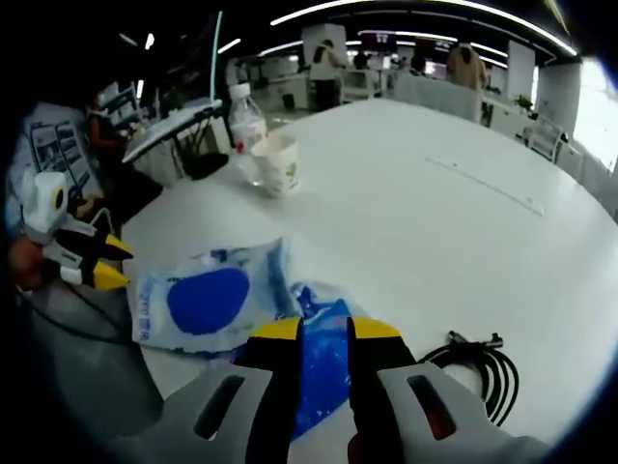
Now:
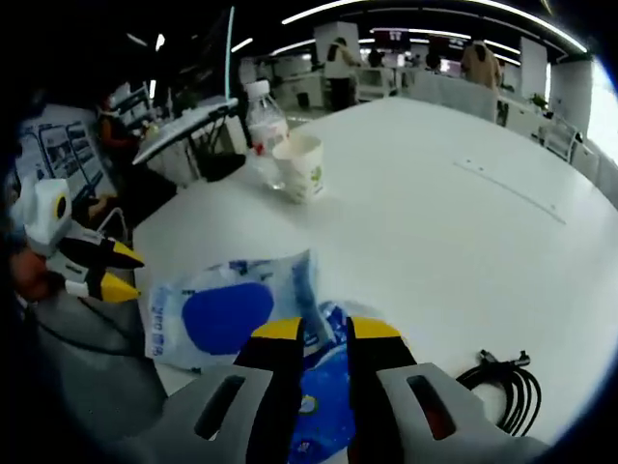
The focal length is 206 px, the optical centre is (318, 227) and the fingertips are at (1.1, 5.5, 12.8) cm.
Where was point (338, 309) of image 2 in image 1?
[307, 289]
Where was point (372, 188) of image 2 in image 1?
[345, 183]
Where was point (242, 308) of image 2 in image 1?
[221, 291]
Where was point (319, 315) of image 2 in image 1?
[288, 293]
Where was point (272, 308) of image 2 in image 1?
[248, 291]
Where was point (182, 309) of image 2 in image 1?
[167, 295]
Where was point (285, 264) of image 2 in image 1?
[261, 251]
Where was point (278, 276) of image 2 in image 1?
[254, 262]
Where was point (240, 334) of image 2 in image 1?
[220, 315]
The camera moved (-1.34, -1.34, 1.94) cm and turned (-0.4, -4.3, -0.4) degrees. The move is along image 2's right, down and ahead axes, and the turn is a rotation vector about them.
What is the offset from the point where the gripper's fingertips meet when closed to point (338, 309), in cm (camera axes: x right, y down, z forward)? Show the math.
Match in image 1: (307, 289)
Lens distortion: too large to triangulate
Depth ≈ 16.1 cm
Right of the camera ≈ 1.7 cm
Down from the camera ≈ 6.9 cm
Offset = (right, down, depth) - fingertips = (1.7, 6.9, 16.1) - (1.1, 5.5, 12.8) = (0.6, 1.4, 3.3) cm
Between the fingers? no
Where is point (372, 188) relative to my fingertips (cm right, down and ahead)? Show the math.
Match in image 1: (345, 183)
Lens distortion: too large to triangulate
Depth ≈ 29.4 cm
Right of the camera ≈ 8.0 cm
Down from the camera ≈ -5.7 cm
Offset = (right, down, depth) - fingertips = (8.0, -5.7, 29.4) - (1.1, 5.5, 12.8) = (6.9, -11.2, 16.6) cm
Between the fingers? no
